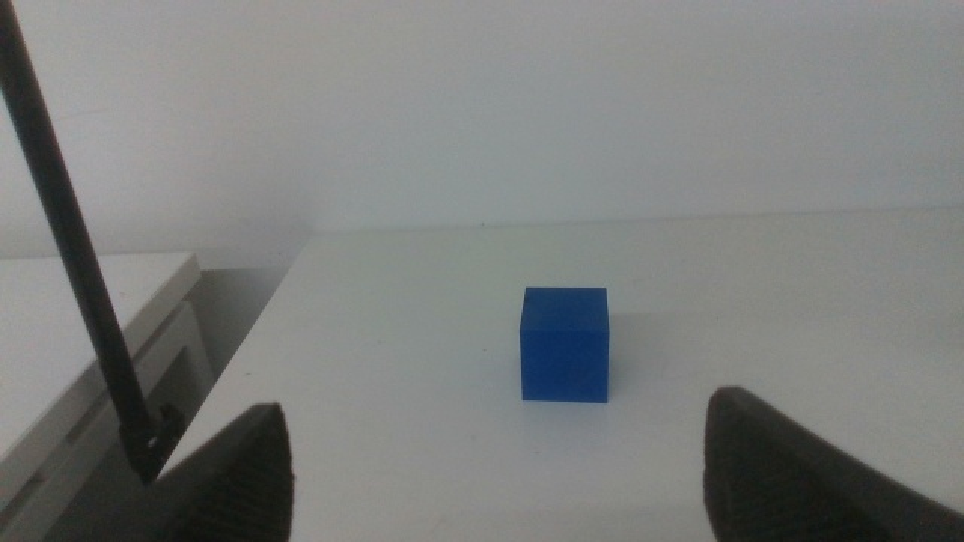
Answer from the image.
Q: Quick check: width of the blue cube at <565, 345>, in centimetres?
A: 4.9 centimetres
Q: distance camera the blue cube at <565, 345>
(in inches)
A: 15.3 inches
